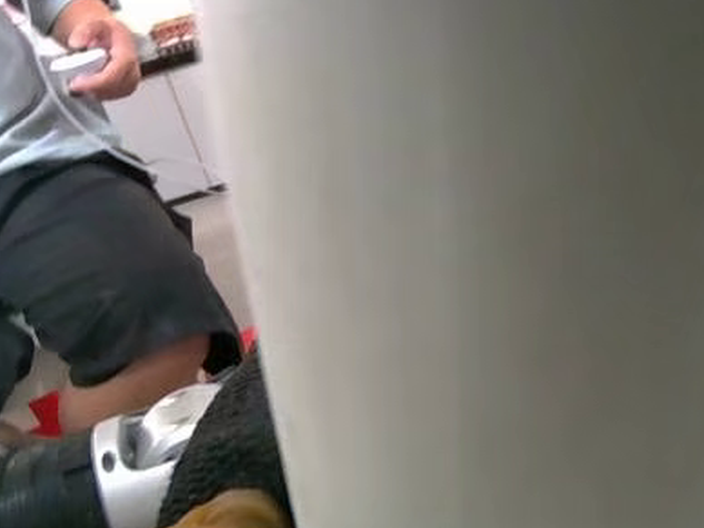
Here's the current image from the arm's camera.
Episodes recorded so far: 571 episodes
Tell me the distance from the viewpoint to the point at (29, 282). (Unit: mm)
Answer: 881
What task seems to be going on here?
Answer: Possibly operating or testing a robot arm
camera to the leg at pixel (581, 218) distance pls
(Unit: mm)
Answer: 46
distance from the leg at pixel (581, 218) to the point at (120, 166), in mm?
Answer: 1029
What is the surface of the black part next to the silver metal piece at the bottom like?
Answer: It has a bumpy, textured surface.
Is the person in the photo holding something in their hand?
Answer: Yes, the person is holding a small white object.
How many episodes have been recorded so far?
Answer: 571 episodes
